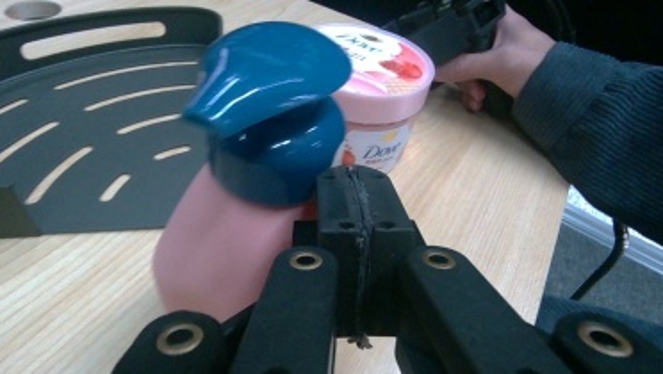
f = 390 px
Question: Tell me how far into the scene pixel (523, 349) sits, measured from the camera. Reply in plain English.
Answer: The range from the camera to pixel (523, 349) is 0.053 m.

Question: how far apart pixel (448, 11) and pixel (416, 348)
Reply in plain English.
Answer: Measured in 3D, the distance from pixel (448, 11) to pixel (416, 348) is 0.278 m.

Question: farther from camera: pixel (45, 155) or pixel (421, 113)? Reply in plain English.
Answer: Of pixel (45, 155) and pixel (421, 113), the one sitting further away is pixel (421, 113).

Question: Please tell me the depth of pixel (357, 75) as seen from the camera. Reply in plain English.
Answer: Pixel (357, 75) is at a depth of 0.239 m.

Question: What's the range from the camera to pixel (416, 348)? Reply in plain English.
Answer: From the viewpoint of this photo, pixel (416, 348) is 0.076 m away.

Question: What's the depth to pixel (435, 61)? Reply in plain English.
Answer: Pixel (435, 61) lies at roughly 0.307 m from the camera.

